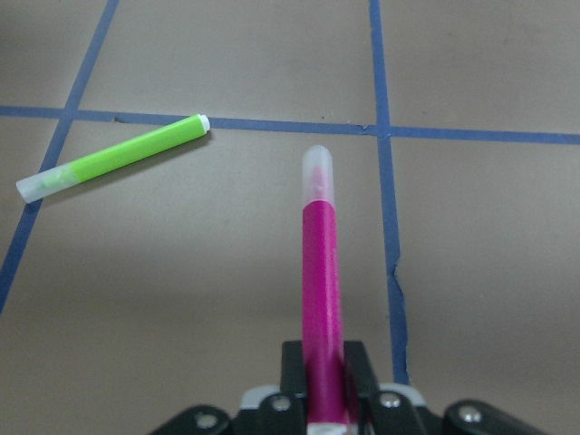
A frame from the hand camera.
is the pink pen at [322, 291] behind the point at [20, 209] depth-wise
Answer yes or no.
no
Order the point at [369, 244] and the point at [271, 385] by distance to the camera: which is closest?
the point at [271, 385]
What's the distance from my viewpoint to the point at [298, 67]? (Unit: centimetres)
34.9 centimetres
